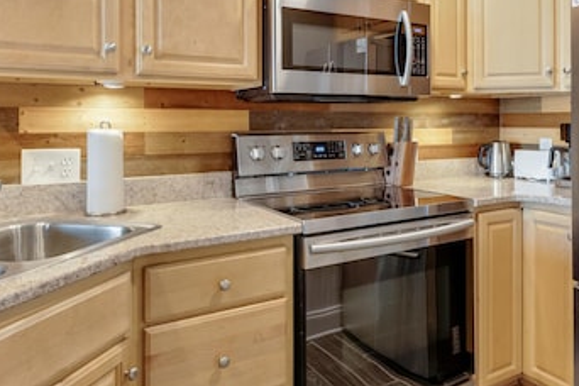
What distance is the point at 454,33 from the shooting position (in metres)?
2.27

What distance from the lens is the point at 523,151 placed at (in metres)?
2.48

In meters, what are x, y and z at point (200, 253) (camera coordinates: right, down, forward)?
(-0.25, 0.17, 1.54)

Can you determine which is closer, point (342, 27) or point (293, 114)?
point (342, 27)

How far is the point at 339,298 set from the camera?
68.0 inches

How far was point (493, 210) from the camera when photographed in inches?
79.7

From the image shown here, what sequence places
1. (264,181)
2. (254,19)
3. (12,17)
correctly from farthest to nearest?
(264,181) → (254,19) → (12,17)

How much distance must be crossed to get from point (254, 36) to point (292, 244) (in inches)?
30.7

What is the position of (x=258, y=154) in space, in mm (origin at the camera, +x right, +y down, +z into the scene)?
(-121, -168, 2122)

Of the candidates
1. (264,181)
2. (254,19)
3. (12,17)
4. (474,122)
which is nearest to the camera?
(12,17)

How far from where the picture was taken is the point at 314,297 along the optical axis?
1.68m

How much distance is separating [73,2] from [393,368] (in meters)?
1.63

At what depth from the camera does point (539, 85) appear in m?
2.23

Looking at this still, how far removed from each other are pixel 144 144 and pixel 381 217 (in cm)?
96

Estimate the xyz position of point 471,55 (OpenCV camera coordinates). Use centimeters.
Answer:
(90, -68, 231)

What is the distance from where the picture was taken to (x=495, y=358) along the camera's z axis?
83.5 inches

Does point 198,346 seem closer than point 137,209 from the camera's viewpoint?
Yes

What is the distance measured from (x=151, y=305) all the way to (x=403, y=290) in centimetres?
88

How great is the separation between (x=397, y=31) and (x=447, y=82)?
1.44 ft

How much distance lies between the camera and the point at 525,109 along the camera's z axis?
8.69 feet

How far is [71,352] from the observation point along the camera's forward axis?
1286 millimetres

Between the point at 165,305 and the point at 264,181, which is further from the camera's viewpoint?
the point at 264,181

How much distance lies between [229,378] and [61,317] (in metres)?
0.57
